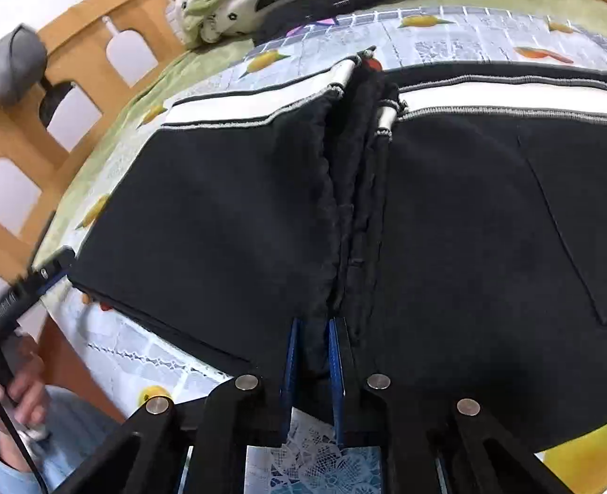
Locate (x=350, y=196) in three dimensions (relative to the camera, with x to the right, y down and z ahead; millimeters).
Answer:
(26, -27, 155)

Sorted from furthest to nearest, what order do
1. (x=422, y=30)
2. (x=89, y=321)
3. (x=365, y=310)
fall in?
(x=422, y=30) > (x=89, y=321) > (x=365, y=310)

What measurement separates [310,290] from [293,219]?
45 mm

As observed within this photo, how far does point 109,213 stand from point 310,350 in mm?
255

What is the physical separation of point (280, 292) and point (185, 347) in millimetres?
74

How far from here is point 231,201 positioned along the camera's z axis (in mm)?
193

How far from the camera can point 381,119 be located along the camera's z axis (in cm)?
18.7

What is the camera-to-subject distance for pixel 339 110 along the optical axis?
18.4cm

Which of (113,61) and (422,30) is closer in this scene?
(422,30)

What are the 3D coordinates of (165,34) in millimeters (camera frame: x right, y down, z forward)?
(-434, -657, 643)

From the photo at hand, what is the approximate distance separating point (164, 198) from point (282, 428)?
0.700ft

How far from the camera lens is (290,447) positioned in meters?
0.110

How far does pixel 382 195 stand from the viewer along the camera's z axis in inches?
6.22

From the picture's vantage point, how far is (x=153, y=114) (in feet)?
1.538

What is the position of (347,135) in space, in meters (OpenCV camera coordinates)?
(0.027, -0.071, 0.173)

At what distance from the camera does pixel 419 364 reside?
0.362ft

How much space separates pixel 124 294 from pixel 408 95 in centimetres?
27.8

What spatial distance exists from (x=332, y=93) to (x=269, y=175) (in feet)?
0.234

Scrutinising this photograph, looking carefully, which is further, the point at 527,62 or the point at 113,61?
the point at 113,61

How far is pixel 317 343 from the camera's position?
0.392 feet

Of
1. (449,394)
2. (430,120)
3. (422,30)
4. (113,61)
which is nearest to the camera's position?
(449,394)

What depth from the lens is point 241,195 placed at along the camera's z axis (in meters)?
0.190

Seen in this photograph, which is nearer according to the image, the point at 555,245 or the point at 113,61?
the point at 555,245
